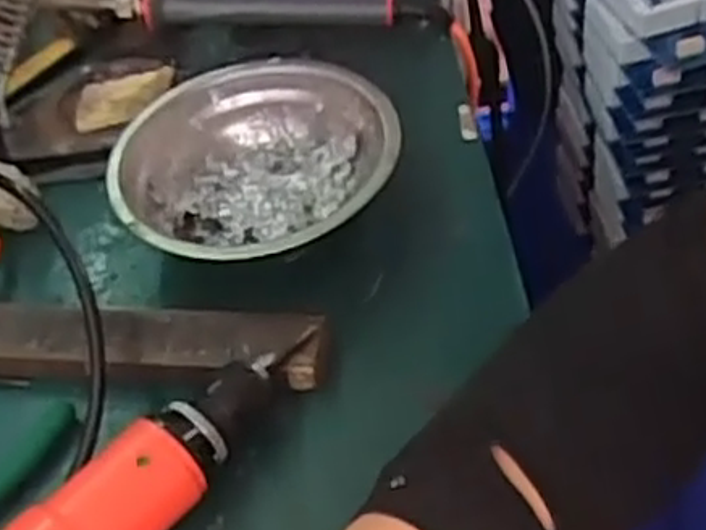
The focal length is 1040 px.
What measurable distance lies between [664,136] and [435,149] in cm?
21.4

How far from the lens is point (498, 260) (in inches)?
19.07

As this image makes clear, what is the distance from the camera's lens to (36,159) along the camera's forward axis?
540 mm

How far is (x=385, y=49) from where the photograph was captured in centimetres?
58.5

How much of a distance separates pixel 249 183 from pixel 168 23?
0.464 feet

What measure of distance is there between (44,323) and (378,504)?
0.654 ft

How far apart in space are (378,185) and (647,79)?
0.879ft

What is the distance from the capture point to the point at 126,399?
1.446 feet

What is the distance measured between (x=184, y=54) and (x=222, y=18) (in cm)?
3.6

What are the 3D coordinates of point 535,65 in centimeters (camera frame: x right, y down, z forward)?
(15.3, -16.5, 88.6)

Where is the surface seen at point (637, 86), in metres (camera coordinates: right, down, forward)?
(0.178, -0.110, 0.655)

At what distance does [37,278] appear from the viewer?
51.7 centimetres

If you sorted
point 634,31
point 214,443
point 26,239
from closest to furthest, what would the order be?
point 214,443 < point 26,239 < point 634,31

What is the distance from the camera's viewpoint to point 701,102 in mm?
648

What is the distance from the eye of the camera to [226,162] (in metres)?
0.525

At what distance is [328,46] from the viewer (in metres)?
0.586

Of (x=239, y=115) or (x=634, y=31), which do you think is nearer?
(x=239, y=115)

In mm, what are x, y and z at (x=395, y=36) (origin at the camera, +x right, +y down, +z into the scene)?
(24, -124, 587)

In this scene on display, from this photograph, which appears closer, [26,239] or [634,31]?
[26,239]

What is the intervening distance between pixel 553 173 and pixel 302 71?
0.458 meters

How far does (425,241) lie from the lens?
49.2cm

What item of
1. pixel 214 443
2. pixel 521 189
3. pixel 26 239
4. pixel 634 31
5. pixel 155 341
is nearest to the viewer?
pixel 214 443

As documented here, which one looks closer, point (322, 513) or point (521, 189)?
point (322, 513)
